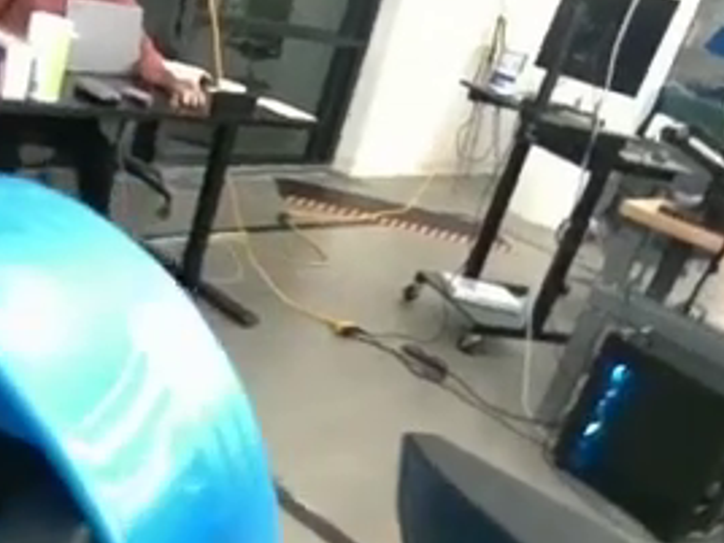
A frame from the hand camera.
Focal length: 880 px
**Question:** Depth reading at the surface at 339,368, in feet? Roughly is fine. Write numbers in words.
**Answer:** Ten feet.

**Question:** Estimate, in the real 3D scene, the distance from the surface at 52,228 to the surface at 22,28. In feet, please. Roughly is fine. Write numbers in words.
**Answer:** Eight feet.

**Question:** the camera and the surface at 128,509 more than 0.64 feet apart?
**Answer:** No.

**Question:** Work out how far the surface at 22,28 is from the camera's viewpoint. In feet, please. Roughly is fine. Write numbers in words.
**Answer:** Seven feet.

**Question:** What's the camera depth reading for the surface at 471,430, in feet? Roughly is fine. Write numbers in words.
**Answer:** Ten feet.

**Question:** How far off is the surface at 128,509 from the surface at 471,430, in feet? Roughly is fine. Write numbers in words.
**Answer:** Ten feet.

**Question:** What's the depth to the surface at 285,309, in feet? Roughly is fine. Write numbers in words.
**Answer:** Twelve feet.

